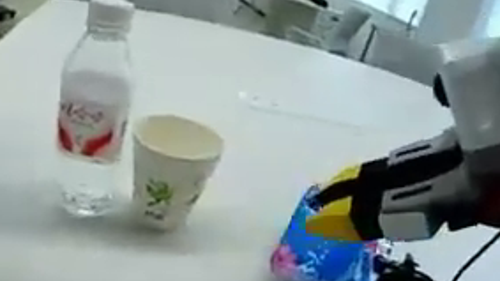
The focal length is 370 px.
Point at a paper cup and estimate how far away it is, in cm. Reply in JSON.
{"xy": [177, 189], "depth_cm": 28.4}
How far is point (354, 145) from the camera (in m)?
0.583
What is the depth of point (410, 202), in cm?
19.5
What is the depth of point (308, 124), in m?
0.608
